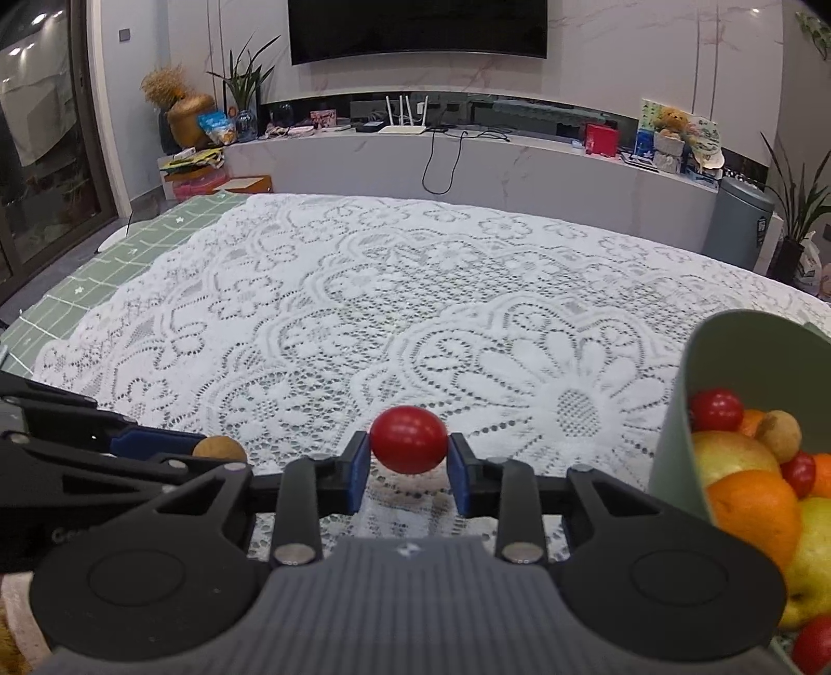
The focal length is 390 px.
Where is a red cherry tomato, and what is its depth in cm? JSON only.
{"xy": [409, 439], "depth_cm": 13.6}
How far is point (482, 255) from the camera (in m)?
0.362
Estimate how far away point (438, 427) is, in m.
0.141
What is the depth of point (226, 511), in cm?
6.7
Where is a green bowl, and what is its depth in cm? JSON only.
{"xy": [675, 447], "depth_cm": 10.3}
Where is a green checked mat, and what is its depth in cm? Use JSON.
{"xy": [120, 260], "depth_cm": 41.2}
